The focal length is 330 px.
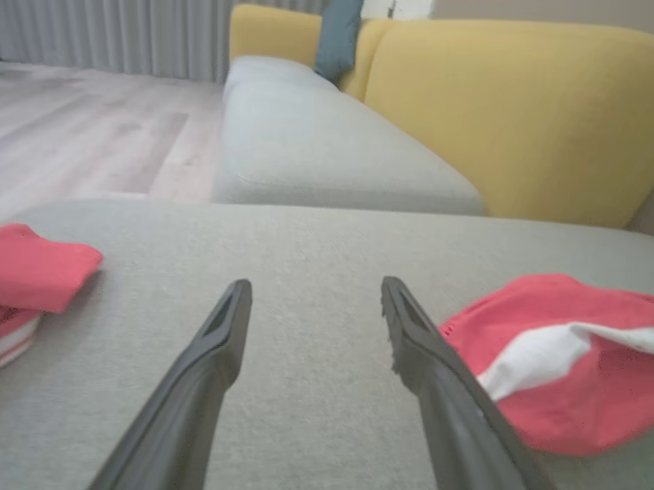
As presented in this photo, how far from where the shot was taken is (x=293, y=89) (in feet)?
4.24

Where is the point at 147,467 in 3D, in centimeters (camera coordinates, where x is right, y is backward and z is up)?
(-2.9, -4.9, -3.6)

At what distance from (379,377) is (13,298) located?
230 mm

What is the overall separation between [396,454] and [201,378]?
16.2 cm

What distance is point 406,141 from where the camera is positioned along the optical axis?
0.91m

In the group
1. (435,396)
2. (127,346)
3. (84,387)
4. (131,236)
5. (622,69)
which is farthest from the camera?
(622,69)

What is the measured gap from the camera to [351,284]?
0.30 meters

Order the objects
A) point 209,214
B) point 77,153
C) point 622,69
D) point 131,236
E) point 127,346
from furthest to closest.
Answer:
point 77,153 > point 622,69 > point 209,214 > point 131,236 > point 127,346

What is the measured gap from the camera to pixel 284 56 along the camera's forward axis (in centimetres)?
253.2

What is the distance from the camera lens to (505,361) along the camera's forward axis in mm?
185

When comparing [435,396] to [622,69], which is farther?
[622,69]

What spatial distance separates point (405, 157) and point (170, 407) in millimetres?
755

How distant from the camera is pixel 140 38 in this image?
3008 mm

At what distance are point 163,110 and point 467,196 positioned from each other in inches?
83.07

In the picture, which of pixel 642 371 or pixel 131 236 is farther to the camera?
pixel 131 236

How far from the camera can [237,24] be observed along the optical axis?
2425mm

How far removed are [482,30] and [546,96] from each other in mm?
363

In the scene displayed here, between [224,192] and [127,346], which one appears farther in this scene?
[224,192]

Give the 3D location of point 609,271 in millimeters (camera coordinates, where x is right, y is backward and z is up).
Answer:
(342, -404, -33)

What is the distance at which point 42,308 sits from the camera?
0.19 metres

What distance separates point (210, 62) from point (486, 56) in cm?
316.9

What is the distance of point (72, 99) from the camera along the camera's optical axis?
6.766 ft

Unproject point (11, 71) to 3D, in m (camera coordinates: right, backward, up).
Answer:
(-2.507, -2.486, 1.390)
